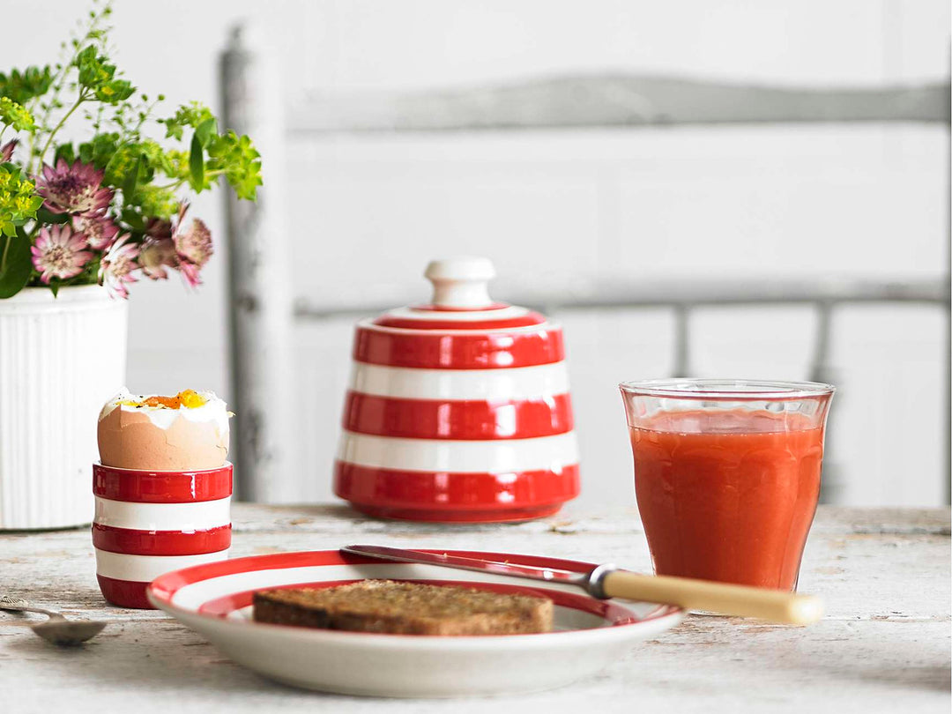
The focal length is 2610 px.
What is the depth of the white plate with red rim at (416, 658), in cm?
82.1
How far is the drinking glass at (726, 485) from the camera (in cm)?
94.4
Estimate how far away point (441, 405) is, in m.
1.102
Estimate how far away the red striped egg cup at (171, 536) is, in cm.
93.6
